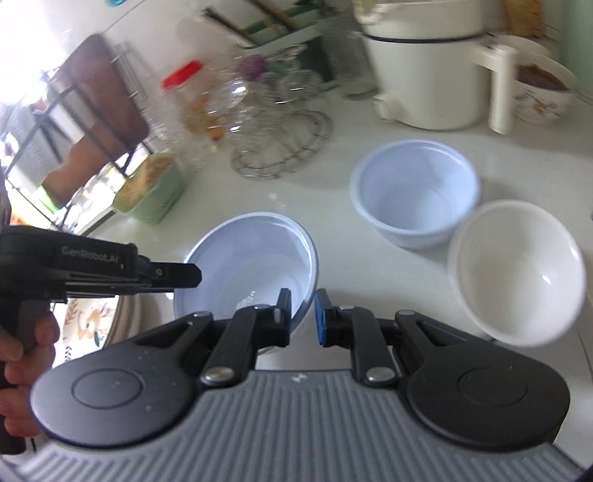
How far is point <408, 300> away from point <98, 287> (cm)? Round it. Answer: About 24 cm.
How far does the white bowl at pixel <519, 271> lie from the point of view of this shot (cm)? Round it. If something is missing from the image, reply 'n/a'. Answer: Somewhere near 19 cm.
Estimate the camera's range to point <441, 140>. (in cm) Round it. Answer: Depth: 31 cm.
